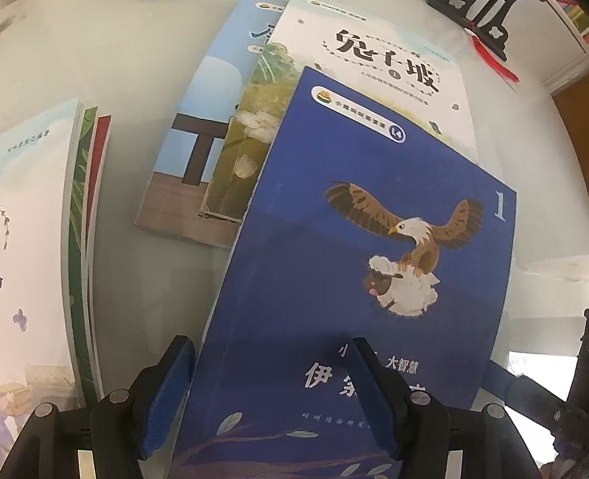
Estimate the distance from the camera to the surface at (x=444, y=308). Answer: 130 millimetres
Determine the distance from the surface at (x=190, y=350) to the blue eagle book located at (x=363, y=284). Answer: 79 millimetres
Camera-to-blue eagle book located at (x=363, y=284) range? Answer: 121 millimetres
